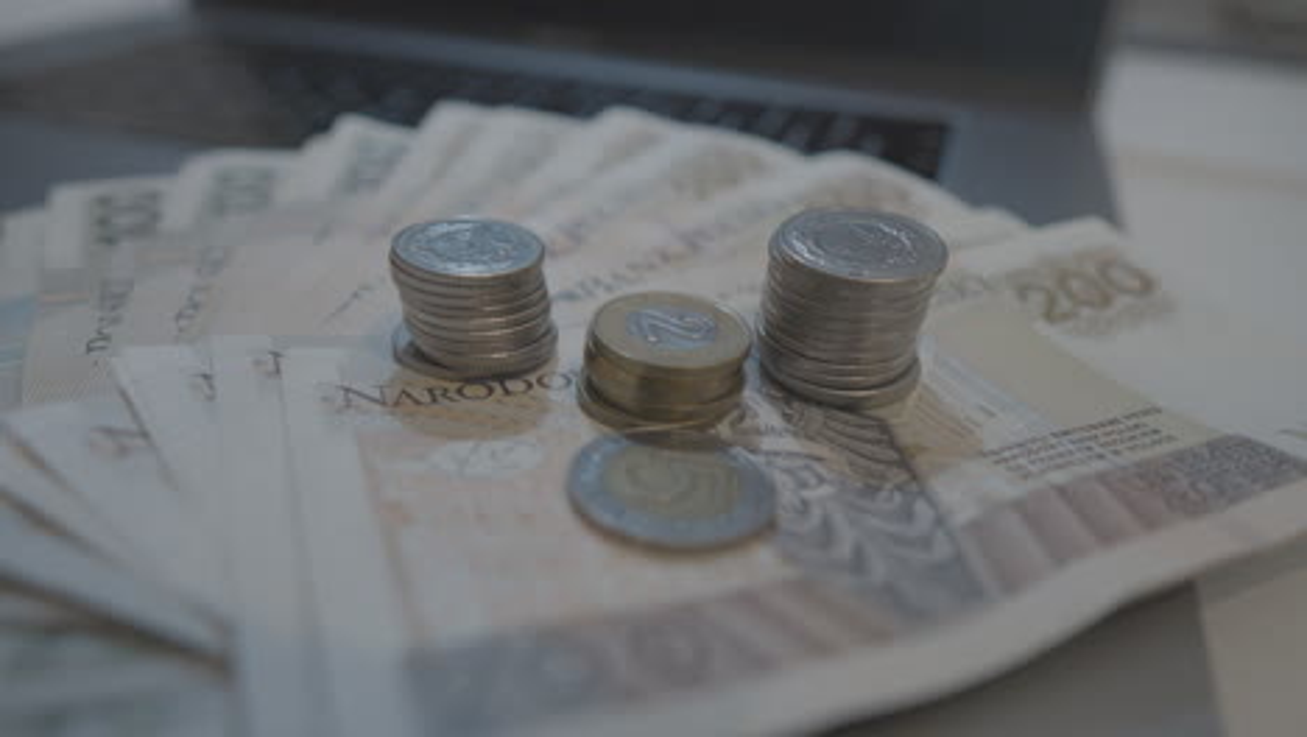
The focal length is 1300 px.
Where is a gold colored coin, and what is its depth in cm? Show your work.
Position in the image: (671, 336)
Edges: (590, 328), (749, 344)
Span in pixels = sqrt((749 - 590)**2 + (344 - 328)**2) = 160 px
Actual span ~ 2.1 cm
Depth = focal length * actual span / span in pixels = 1300 * 2.1 / 160 = 17.1 cm
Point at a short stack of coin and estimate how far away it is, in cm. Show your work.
Position in the image: (847, 305)
Edges: (822, 403), (875, 213)
Span in pixels = sqrt((875 - 822)**2 + (403 - 213)**2) = 197 px
Actual span ~ 2.6 cm
Depth = focal length * actual span / span in pixels = 1300 * 2.6 / 197 = 17.2 cm
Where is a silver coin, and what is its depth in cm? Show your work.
Position in the image: (671, 489)
Edges: (571, 475), (774, 503)
Span in pixels = sqrt((774 - 571)**2 + (503 - 475)**2) = 205 px
Actual span ~ 2.4 cm
Depth = focal length * actual span / span in pixels = 1300 * 2.4 / 205 = 15.2 cm
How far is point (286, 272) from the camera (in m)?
0.200
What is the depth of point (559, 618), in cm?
13.9
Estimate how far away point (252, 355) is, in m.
0.170
